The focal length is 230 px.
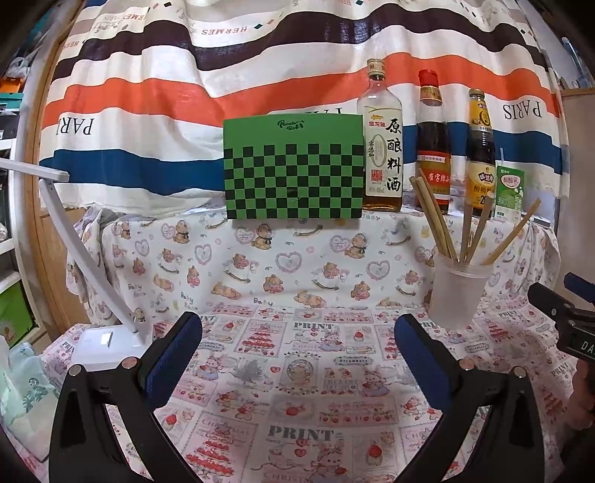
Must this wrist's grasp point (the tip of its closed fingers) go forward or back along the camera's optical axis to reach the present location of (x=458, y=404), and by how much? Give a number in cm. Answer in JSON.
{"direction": "back", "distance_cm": 8.6}

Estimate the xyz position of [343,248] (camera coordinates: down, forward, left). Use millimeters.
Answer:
(1, 313, -66)

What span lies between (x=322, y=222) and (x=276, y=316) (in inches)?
5.89

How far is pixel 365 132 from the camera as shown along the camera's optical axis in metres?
0.290

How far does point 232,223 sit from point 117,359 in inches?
9.49

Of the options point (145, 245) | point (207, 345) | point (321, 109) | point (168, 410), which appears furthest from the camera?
point (321, 109)

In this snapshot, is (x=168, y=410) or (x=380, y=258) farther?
(x=380, y=258)

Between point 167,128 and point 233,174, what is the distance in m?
0.149

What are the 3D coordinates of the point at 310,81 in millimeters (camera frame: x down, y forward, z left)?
(-281, 309, -24)

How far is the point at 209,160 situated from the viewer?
32.8cm

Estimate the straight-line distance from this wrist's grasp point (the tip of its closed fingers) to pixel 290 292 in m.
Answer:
0.209

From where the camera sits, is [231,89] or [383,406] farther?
[231,89]

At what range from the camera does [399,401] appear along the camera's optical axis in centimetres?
16.4

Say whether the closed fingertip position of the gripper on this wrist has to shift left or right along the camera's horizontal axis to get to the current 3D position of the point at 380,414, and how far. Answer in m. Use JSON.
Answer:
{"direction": "right", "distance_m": 0.076}

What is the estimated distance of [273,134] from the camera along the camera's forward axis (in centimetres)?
24.7

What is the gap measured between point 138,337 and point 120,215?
9.47 inches

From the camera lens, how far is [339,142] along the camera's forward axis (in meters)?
0.246

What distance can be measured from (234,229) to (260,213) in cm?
5.2

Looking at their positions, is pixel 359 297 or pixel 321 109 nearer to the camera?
pixel 359 297

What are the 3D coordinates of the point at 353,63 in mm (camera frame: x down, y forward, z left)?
(-348, 316, -107)

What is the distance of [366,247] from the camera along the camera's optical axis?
31.1 cm

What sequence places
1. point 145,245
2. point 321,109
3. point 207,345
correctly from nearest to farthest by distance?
1. point 207,345
2. point 145,245
3. point 321,109

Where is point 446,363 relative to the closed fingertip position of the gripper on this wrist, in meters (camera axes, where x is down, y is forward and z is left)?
(0.007, -0.069, -0.054)

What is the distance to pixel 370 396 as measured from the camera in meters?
0.177

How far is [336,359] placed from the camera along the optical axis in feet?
0.764

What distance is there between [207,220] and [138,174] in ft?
0.499

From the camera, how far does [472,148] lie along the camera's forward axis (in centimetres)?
28.2
